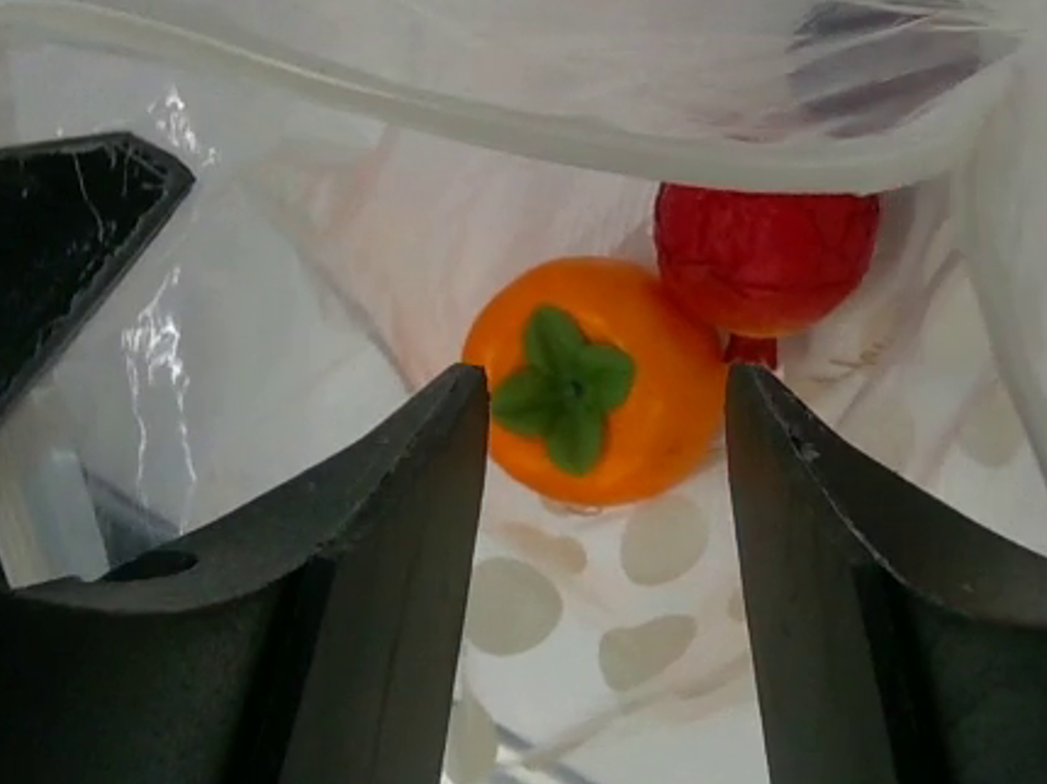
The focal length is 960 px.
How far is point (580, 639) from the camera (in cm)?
35.3
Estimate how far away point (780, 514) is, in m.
0.10
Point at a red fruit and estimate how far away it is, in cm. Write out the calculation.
Pixel: (763, 256)
Edge pixels: (657, 272), (859, 284)
Size in the image = sqrt((859 - 657)**2 + (284 - 272)**2) = 202 px
True size ~ 5.9 cm
Depth = focal length * true size / size in the image = 960 * 5.9 / 202 = 28.0 cm
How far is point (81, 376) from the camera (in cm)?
48.8
